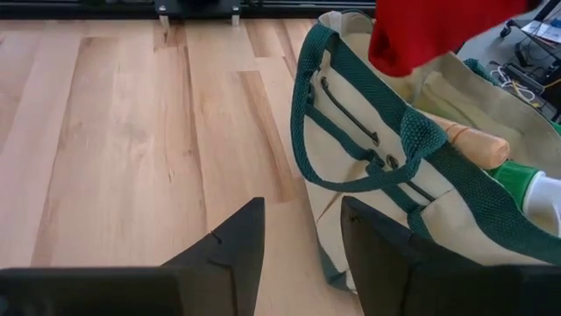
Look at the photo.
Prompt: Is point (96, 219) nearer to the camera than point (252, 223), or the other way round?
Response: Closer: point (252, 223)

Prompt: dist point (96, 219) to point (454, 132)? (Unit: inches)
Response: Straight line: 11.0 in.

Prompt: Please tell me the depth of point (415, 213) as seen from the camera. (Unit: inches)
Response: I'd estimate 6.6 in.

